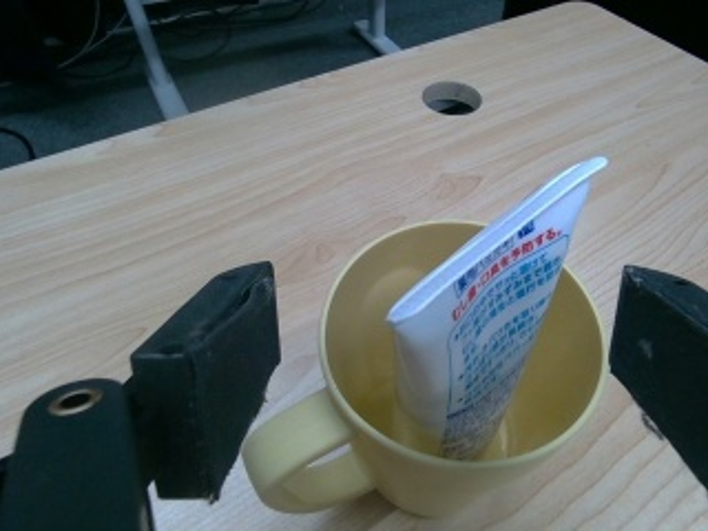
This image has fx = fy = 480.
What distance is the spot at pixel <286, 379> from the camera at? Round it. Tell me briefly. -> Maybe 0.24 metres.
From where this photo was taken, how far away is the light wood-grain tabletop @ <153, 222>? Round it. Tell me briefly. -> Looks like 0.31 metres.
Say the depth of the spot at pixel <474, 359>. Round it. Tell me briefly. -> The spot at pixel <474, 359> sits about 0.11 metres away.
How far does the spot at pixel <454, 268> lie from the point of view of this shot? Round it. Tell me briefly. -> 0.09 metres.
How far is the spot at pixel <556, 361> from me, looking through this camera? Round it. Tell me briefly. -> Somewhere near 0.16 metres.
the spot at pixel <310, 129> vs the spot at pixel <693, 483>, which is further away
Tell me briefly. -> It's the spot at pixel <310, 129>.
